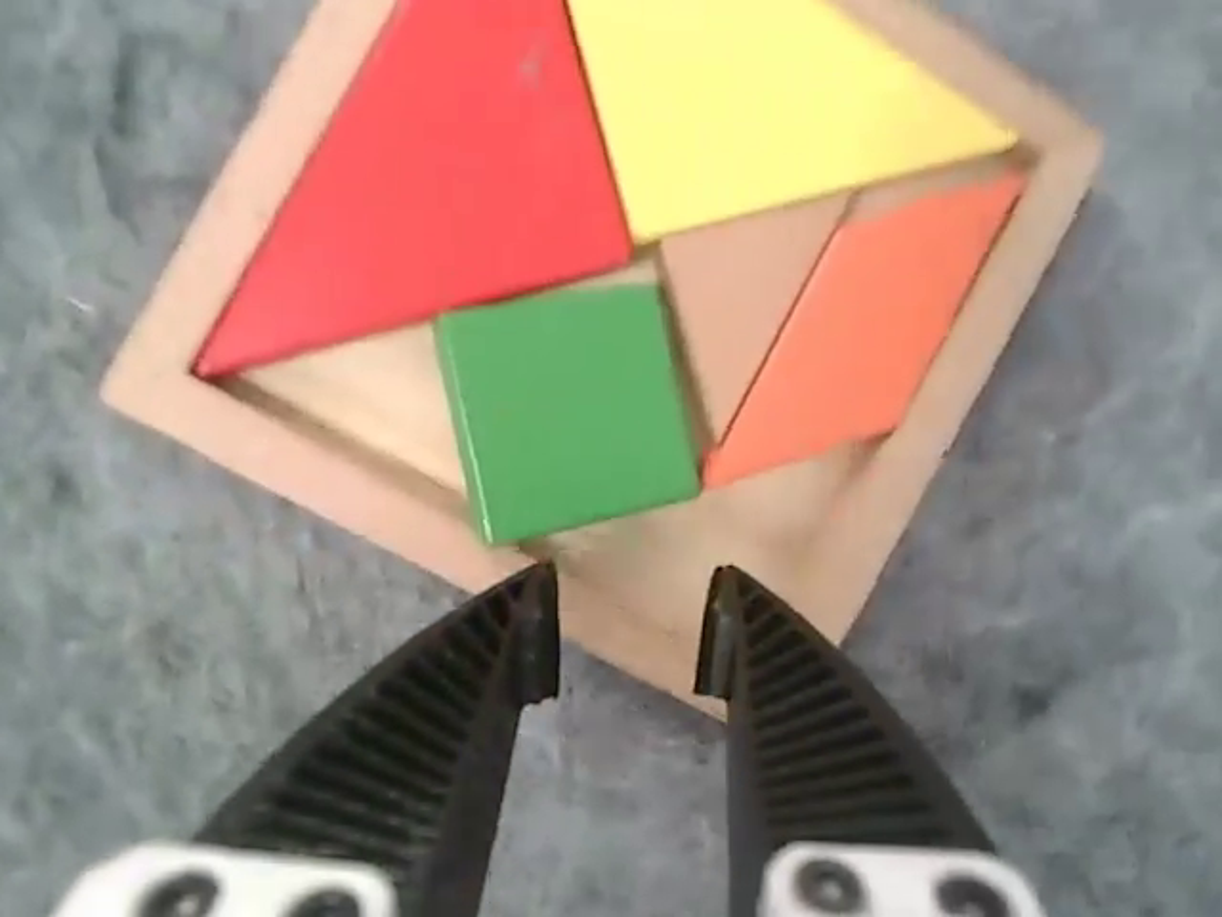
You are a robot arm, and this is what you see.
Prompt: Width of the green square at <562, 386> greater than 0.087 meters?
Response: nope

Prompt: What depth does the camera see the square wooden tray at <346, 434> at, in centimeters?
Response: ~14.2 centimeters

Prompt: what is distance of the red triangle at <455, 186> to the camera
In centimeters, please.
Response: ~13.8 centimeters

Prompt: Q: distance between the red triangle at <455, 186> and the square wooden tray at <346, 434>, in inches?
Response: ~1.7 inches

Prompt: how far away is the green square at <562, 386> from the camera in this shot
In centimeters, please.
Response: ~13.8 centimeters

